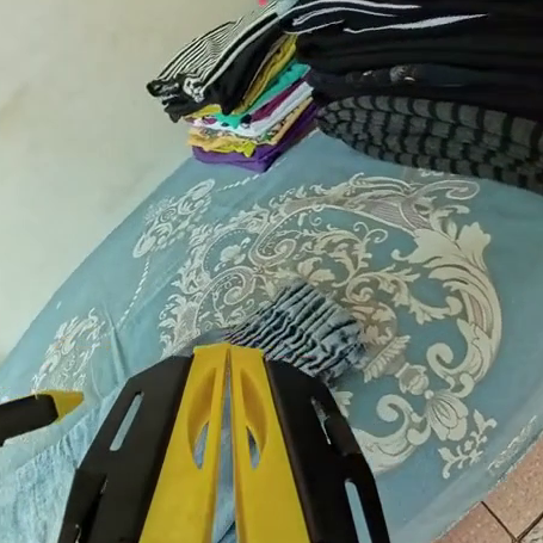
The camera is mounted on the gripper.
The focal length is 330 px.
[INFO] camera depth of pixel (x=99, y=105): 805 millimeters
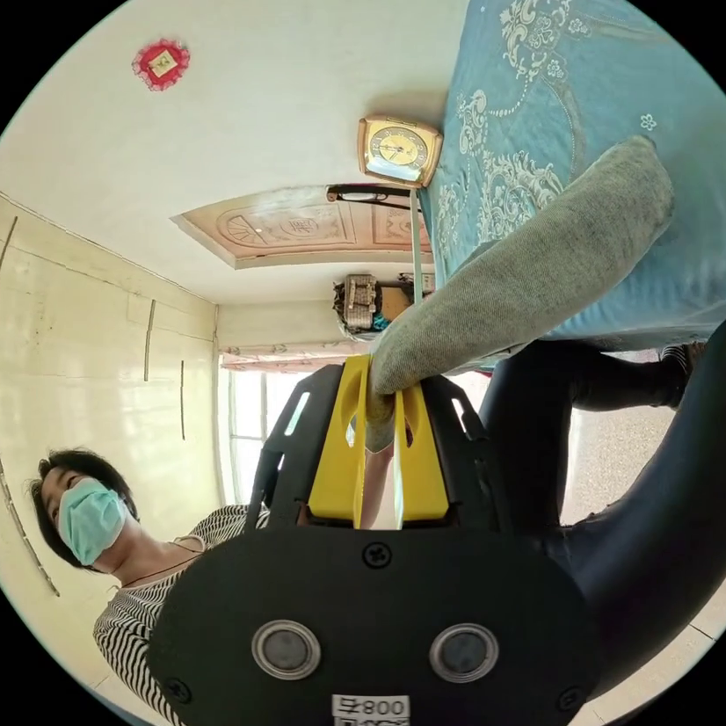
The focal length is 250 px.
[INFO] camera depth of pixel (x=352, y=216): 1461 millimeters
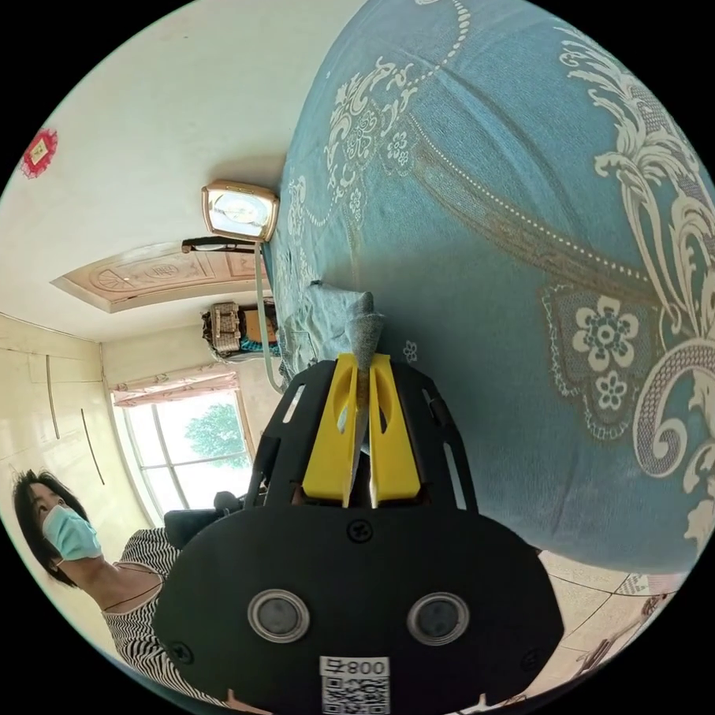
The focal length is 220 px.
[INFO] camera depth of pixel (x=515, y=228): 99 millimeters
